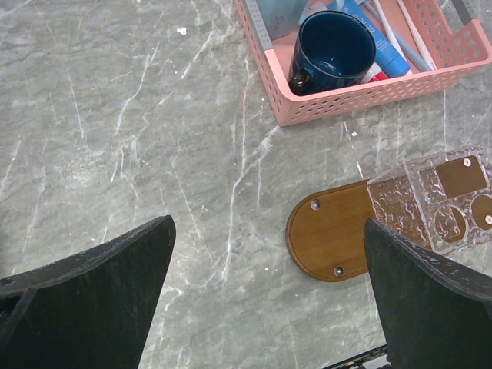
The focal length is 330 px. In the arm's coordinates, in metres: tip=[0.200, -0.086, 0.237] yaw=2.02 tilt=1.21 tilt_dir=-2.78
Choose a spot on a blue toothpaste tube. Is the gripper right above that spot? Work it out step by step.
Blue toothpaste tube: at (391, 61)
Where the gripper would land: (226, 264)
Gap right in the image ≈ 0.204 m
Gap up in the image ≈ 0.275 m
Image right, in the arm's axes = (cos(yaw), sin(yaw)) = (cos(2.02), sin(2.02)) = (-0.434, 0.901)
Image up, in the arm's axes = (-sin(yaw), cos(yaw)) = (-0.901, -0.434)
Move = gap right * image right + gap up * image up = 0.204 * (-0.434, 0.901) + 0.275 * (-0.901, -0.434) = (-0.336, 0.064) m
Goal = tip + move = (0.200, -0.086) + (-0.336, 0.064) = (-0.136, -0.022) m
Length of the move = sqrt((-0.336)^2 + 0.064^2) = 0.342 m
Lined up (within 0.02 m)? 0.342 >= 0.02, so no
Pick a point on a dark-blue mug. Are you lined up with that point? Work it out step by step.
Dark-blue mug: at (333, 61)
Where the gripper would land: (226, 264)
Gap right in the image ≈ 0.119 m
Gap up in the image ≈ 0.261 m
Image right, in the arm's axes = (cos(yaw), sin(yaw)) = (cos(2.02), sin(2.02)) = (-0.434, 0.901)
Image up, in the arm's axes = (-sin(yaw), cos(yaw)) = (-0.901, -0.434)
Move = gap right * image right + gap up * image up = 0.119 * (-0.434, 0.901) + 0.261 * (-0.901, -0.434) = (-0.287, -0.006) m
Goal = tip + move = (0.200, -0.086) + (-0.287, -0.006) = (-0.087, -0.092) m
Length of the move = sqrt((-0.287)^2 + (-0.006)^2) = 0.287 m
Lined up (within 0.02 m)? 0.287 >= 0.02, so no
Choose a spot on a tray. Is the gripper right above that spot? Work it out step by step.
Tray: at (462, 49)
Where the gripper would land: (226, 264)
Gap right in the image ≈ 0.295 m
Gap up in the image ≈ 0.291 m
Image right, in the arm's axes = (cos(yaw), sin(yaw)) = (cos(2.02), sin(2.02)) = (-0.434, 0.901)
Image up, in the arm's axes = (-sin(yaw), cos(yaw)) = (-0.901, -0.434)
Move = gap right * image right + gap up * image up = 0.295 * (-0.434, 0.901) + 0.291 * (-0.901, -0.434) = (-0.390, 0.140) m
Goal = tip + move = (0.200, -0.086) + (-0.390, 0.140) = (-0.190, 0.054) m
Length of the move = sqrt((-0.390)^2 + 0.140^2) = 0.414 m
Lined up (within 0.02 m)? 0.414 >= 0.02, so no
